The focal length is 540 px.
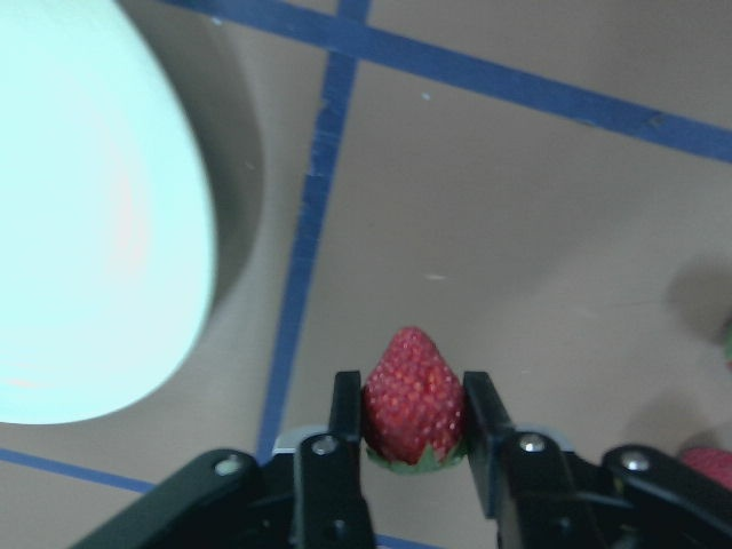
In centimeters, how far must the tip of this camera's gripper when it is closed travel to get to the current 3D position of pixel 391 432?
2.7

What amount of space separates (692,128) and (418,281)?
4.06 inches

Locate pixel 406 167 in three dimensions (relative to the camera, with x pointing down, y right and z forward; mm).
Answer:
(-36, 11, 181)

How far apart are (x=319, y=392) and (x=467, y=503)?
0.318 feet

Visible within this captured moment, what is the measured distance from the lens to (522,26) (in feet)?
0.517

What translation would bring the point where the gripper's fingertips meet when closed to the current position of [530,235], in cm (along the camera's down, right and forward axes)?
(-5.2, 4.4, 3.1)

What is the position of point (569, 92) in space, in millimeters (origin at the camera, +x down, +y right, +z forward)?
(-56, 60, 165)

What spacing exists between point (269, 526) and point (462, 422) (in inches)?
2.20

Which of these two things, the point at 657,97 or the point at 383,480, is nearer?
the point at 657,97

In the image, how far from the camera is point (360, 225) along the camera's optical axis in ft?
0.633

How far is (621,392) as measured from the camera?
0.222 m

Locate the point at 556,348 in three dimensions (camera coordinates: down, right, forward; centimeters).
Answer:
(3.0, 7.2, 21.3)

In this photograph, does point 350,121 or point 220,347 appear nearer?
point 350,121

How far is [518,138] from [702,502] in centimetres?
11.7

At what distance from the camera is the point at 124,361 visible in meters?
0.213

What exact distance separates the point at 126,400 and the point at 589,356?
184 mm

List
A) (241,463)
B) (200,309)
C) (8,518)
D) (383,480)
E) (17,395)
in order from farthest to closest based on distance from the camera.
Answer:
(8,518)
(383,480)
(17,395)
(200,309)
(241,463)

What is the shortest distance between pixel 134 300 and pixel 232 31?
4.18 inches

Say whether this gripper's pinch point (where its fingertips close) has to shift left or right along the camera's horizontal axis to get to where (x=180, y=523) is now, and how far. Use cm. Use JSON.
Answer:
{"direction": "left", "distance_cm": 4.4}

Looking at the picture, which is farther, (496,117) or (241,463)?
(496,117)

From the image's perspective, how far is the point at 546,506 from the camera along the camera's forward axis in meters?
0.084

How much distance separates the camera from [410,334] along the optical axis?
0.152 meters

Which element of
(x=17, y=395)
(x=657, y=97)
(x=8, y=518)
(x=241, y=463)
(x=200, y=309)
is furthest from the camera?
(x=8, y=518)

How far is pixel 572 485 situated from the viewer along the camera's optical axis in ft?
0.312

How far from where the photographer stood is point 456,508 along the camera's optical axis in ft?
0.870

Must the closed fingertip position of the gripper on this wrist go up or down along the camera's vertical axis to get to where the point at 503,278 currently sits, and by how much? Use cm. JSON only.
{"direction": "up", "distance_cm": 3.7}

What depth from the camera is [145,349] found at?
20.8cm
